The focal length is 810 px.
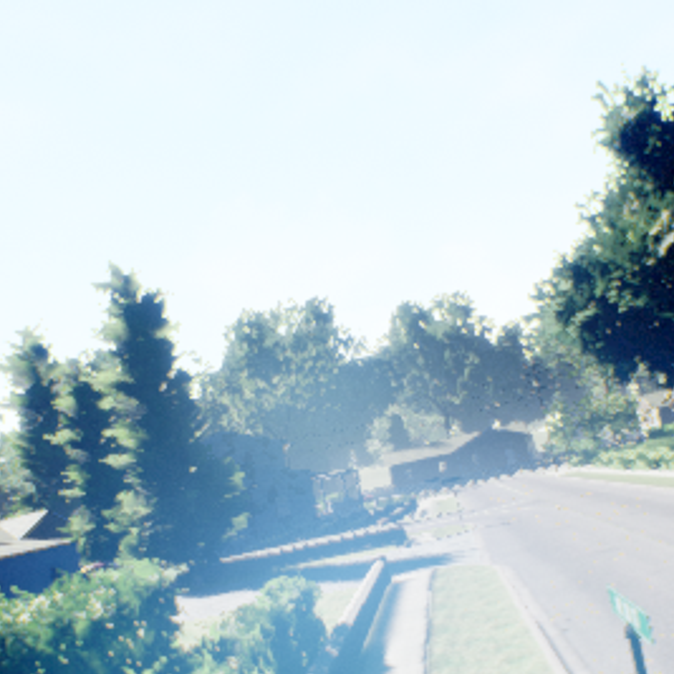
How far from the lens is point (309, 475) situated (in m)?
61.9

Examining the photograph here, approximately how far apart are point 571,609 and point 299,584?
5658mm

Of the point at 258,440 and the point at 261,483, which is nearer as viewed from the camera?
the point at 261,483

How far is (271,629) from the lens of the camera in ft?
37.6

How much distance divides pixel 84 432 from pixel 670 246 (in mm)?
38836

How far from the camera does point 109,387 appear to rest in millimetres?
38909

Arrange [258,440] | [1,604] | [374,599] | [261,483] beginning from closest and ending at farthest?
[1,604], [374,599], [261,483], [258,440]

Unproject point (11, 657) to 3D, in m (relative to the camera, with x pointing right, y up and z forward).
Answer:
(-4.04, -4.01, 9.55)

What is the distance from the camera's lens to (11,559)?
103ft

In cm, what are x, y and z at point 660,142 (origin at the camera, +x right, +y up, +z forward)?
(1895, 1083, 4952)

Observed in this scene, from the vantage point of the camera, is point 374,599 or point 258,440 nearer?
point 374,599

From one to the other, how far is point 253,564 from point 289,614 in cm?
2809

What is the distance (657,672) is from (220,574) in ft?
104

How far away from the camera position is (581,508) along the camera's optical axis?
36.0 m

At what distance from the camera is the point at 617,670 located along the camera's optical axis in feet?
36.0

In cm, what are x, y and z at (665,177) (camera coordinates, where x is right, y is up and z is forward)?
(1965, 898, 5021)

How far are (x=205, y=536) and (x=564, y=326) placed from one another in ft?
89.6

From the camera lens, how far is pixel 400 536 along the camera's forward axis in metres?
36.2

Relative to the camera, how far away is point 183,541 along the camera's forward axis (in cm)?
3787

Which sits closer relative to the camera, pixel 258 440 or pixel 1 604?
pixel 1 604

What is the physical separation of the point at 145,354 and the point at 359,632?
83.1 feet

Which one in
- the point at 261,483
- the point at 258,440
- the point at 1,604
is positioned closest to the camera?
the point at 1,604

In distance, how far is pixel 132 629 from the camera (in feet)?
31.4
